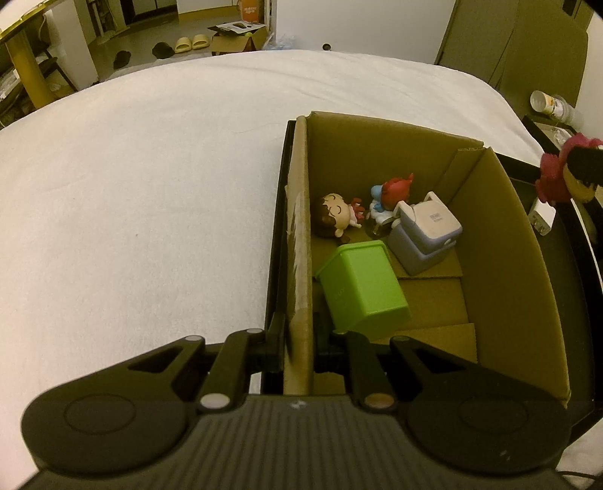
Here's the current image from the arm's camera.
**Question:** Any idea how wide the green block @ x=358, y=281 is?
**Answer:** In reality, the green block @ x=358, y=281 is 4.8 centimeters wide.

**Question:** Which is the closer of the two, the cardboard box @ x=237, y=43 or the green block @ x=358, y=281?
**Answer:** Of the green block @ x=358, y=281 and the cardboard box @ x=237, y=43, the one nearer the lens is the green block.

